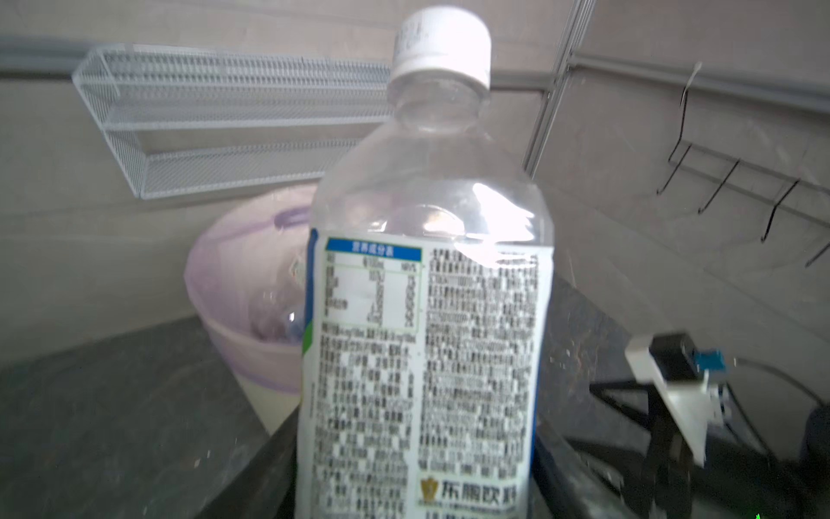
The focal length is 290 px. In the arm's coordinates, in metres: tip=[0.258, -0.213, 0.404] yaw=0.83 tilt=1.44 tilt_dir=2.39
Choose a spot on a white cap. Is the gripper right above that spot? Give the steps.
White cap: pixel (442, 40)
Going straight down, the gripper lands at: (412, 414)
Offset right in the picture ≈ -0.002 m
Offset up in the picture ≈ 0.043 m
Picture right, in the arm's axes = (cos(yaw), sin(yaw)) = (cos(0.83), sin(0.83)) = (0.675, 0.738)
Picture up, in the arm's axes = (-sin(yaw), cos(yaw)) = (-0.738, 0.675)
Move = offset right × picture right + offset up × picture up = -0.002 × (0.675, 0.738) + 0.043 × (-0.738, 0.675) = (-0.033, 0.028) m
Target = tip + move = (0.258, -0.213) + (-0.033, 0.028) = (0.225, -0.185) m
Distance to move = √((-0.033)² + 0.028²) = 0.043 m
Lined up (within 0.02 m)? 0.043 ≥ 0.02, so no
